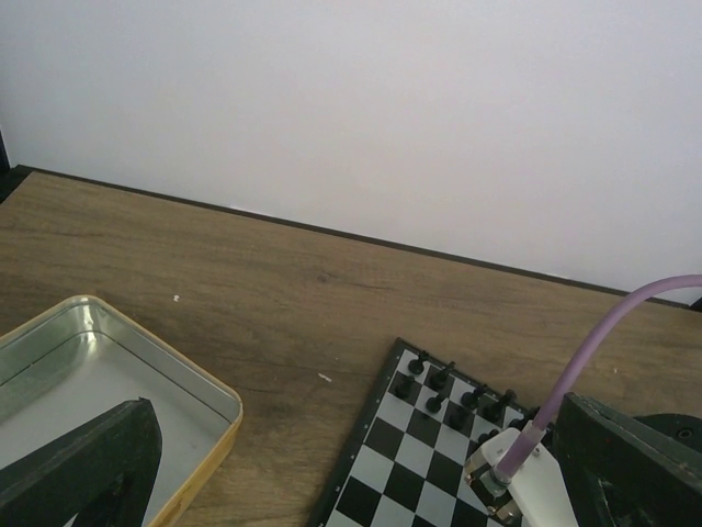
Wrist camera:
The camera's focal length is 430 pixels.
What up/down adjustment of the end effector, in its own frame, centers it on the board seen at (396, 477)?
Should be 25.7 centimetres down.
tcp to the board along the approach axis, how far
19.5 centimetres more.
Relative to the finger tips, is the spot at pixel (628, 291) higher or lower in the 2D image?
In the 2D image, the spot at pixel (628, 291) appears higher than the finger tips.
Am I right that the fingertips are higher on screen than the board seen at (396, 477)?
Yes.
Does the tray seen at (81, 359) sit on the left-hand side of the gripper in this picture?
yes
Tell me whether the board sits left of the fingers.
no
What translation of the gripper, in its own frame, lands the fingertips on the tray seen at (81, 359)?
Go 25.0 centimetres left, 16.7 centimetres down and 24.4 centimetres forward.
